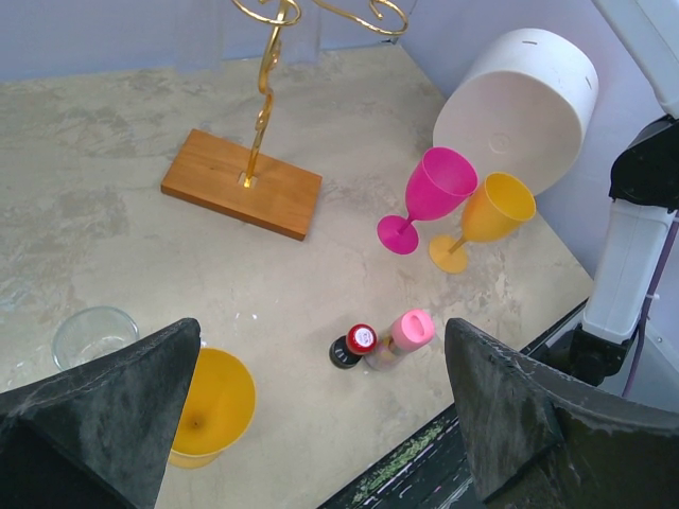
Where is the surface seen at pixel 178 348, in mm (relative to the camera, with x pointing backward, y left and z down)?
(-128, 52, 28)

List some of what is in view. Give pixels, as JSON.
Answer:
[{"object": "small clear tumbler", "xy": [96, 334]}]

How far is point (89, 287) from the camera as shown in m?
0.488

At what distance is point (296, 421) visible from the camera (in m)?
0.495

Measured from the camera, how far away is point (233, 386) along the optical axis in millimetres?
358

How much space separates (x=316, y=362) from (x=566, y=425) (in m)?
0.486

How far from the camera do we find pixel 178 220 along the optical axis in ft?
1.867

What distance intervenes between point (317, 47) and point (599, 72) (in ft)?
1.751

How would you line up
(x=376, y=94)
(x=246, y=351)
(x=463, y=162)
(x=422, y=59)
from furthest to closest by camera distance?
(x=422, y=59), (x=376, y=94), (x=463, y=162), (x=246, y=351)

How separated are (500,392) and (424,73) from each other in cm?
98.8

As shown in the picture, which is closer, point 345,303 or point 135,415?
point 135,415

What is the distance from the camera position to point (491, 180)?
58.3 cm

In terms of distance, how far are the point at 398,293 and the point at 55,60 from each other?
0.621 m

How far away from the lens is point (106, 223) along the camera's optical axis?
53.3 centimetres

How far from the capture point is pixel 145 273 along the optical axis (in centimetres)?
51.9

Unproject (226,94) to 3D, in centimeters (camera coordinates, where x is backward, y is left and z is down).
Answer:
(-71.3, 20.6, -28.4)

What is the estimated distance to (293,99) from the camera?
76.5 cm

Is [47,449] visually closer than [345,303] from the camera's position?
Yes
